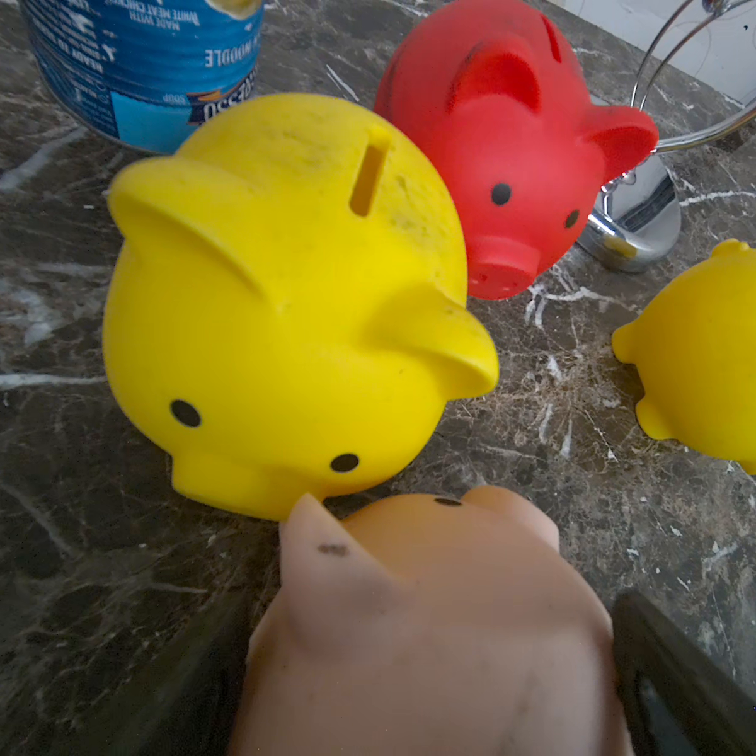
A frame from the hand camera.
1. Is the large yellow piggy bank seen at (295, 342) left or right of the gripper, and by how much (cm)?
left: 2.8
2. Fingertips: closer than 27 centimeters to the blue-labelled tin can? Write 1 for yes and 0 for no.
1
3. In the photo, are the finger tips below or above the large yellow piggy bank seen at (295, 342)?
below
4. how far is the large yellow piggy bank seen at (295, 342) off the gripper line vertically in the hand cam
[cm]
up: 5.4
